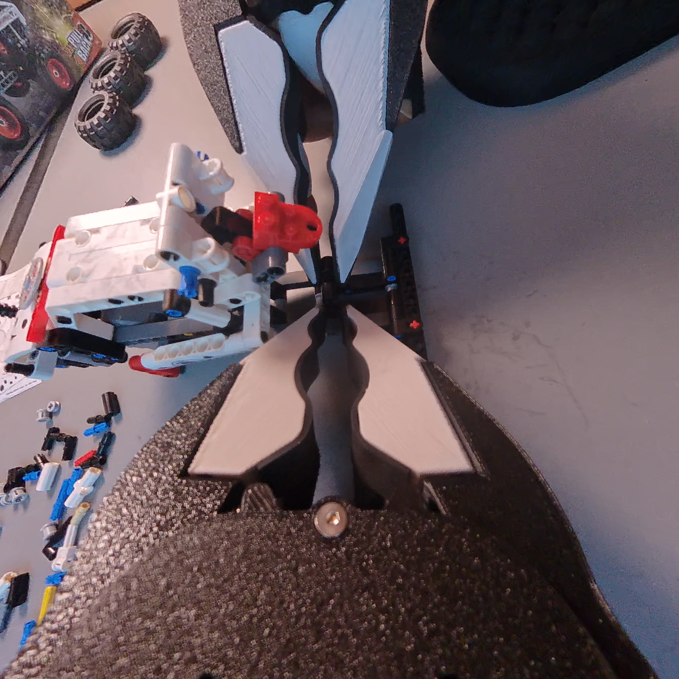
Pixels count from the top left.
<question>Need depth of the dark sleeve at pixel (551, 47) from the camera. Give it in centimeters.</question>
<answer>15.4 centimeters</answer>
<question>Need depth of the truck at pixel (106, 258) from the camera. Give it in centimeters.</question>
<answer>10.6 centimeters</answer>
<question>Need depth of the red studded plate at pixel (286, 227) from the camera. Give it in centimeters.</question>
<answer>9.7 centimeters</answer>
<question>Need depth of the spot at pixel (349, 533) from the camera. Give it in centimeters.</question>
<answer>5.1 centimeters</answer>
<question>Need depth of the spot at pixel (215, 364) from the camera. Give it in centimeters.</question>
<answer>18.3 centimeters</answer>
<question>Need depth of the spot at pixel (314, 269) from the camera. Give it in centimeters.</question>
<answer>13.9 centimeters</answer>
